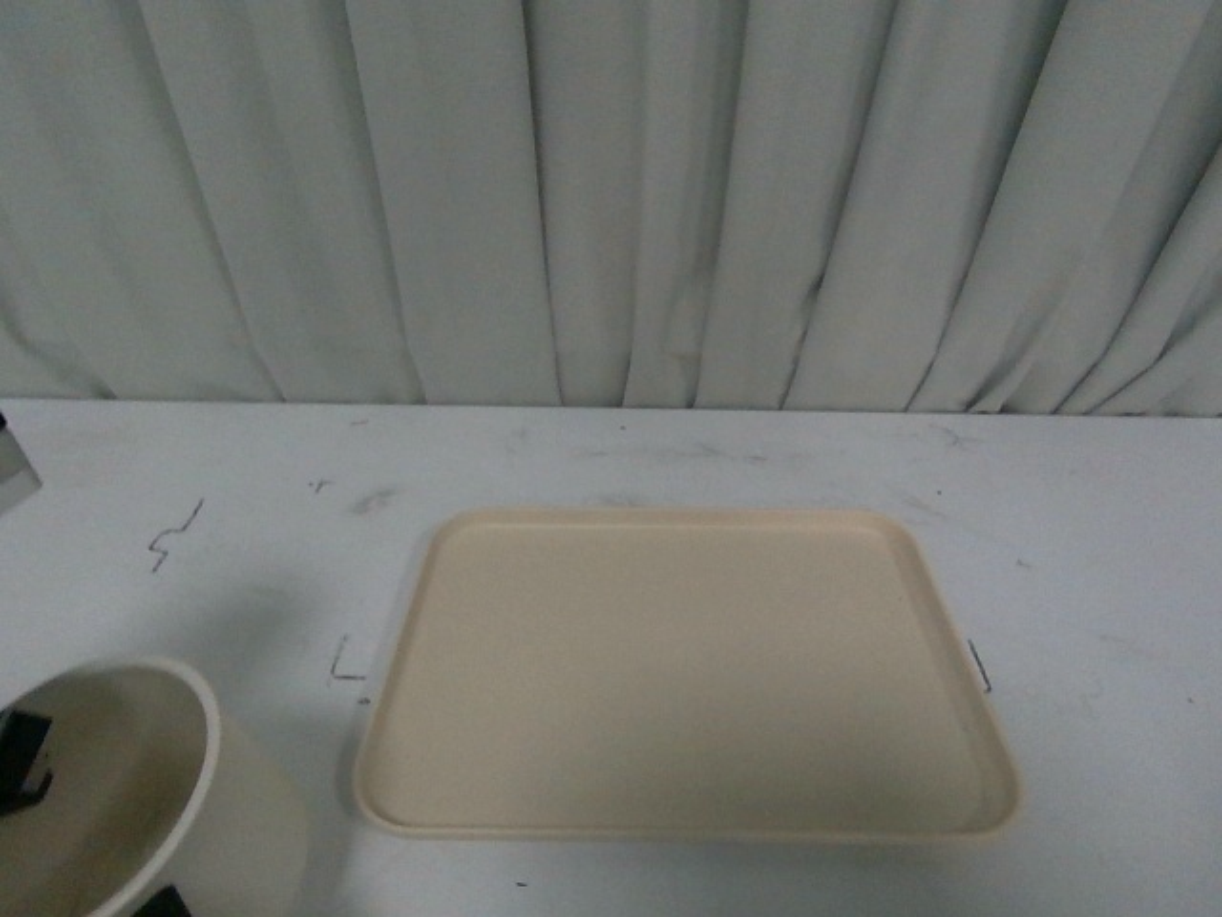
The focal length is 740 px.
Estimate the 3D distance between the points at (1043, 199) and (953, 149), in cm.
6.4
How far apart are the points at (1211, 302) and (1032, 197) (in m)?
0.19
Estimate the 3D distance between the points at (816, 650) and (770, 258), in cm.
25.5
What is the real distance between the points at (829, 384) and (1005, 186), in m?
0.18
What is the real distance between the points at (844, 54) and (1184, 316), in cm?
32.5
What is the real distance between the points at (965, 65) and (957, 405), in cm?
25.3
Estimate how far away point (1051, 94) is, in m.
0.44
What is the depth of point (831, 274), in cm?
52.1
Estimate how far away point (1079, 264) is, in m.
0.49
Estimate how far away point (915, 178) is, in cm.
47.8
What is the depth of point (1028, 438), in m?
0.57
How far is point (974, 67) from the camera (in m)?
0.44
